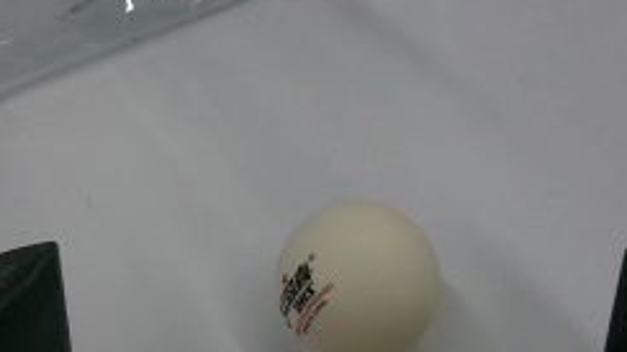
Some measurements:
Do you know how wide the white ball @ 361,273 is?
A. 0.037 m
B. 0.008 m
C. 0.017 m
A

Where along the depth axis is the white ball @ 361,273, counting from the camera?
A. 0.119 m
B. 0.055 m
A

